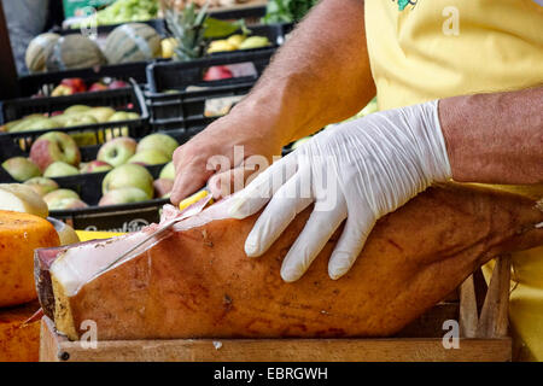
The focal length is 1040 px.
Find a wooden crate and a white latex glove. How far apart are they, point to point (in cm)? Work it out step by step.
Wooden crate: at (402, 346), depth ≈ 100.6 cm
White latex glove: at (346, 187), depth ≈ 102.3 cm
Offset in the image plane ≈ 16.2 cm
Depth offset = 102.3 - 100.6 = 1.7 cm
Straight-line distance = √(offset in the image plane² + depth offset²) = √(16.2² + 1.7²) = 16.3 cm
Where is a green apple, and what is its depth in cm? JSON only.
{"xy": [123, 197], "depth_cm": 167.0}
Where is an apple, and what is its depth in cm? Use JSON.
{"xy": [54, 150], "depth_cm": 186.9}
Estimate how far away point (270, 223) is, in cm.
101.7
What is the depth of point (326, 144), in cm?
103.9
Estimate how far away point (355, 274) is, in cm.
104.0
